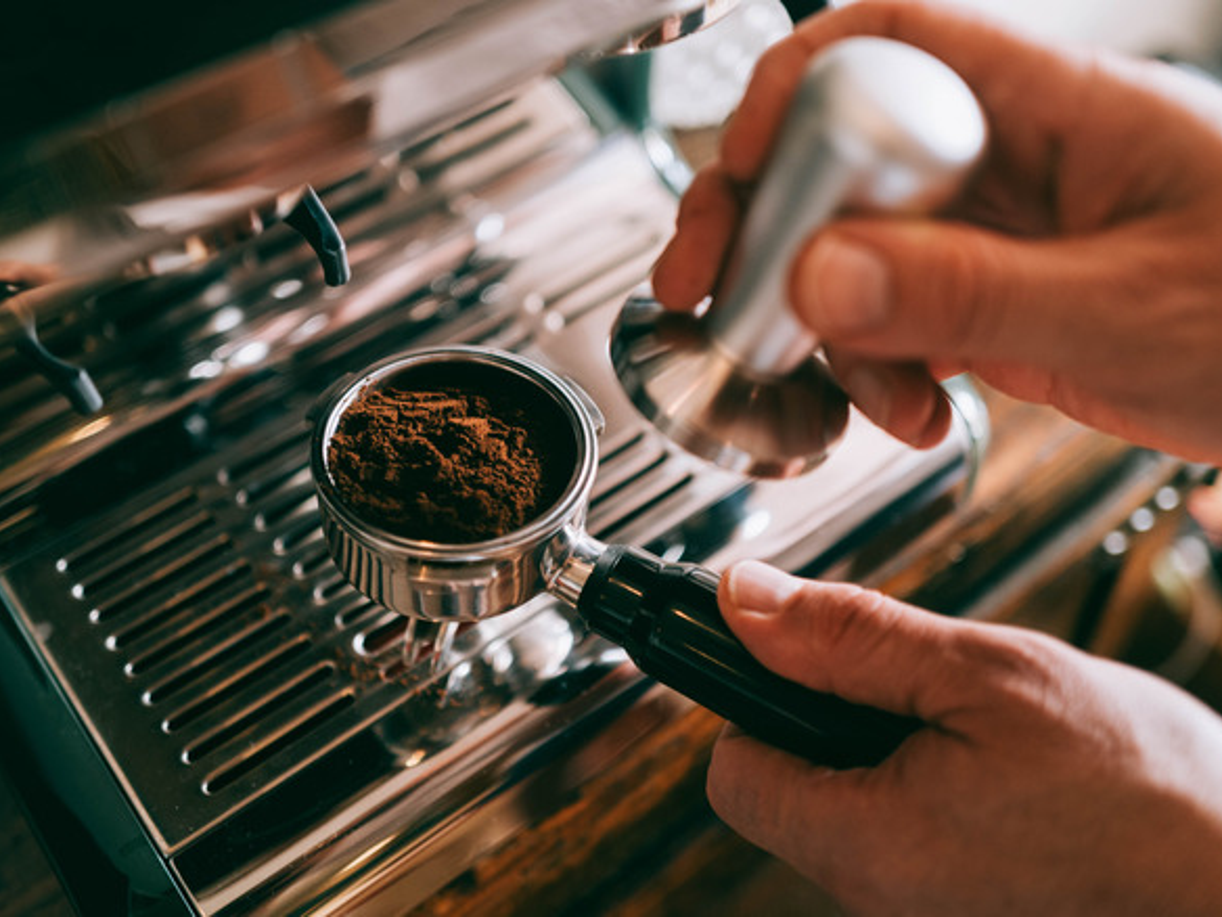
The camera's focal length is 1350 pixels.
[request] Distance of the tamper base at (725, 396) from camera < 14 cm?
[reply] no
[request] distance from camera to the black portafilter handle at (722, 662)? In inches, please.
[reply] 13.3 in.
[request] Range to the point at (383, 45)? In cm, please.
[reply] About 28.6 cm from the camera.
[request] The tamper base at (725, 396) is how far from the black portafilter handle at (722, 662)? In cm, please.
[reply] It's about 6.7 cm.
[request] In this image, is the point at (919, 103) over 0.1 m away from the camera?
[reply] yes
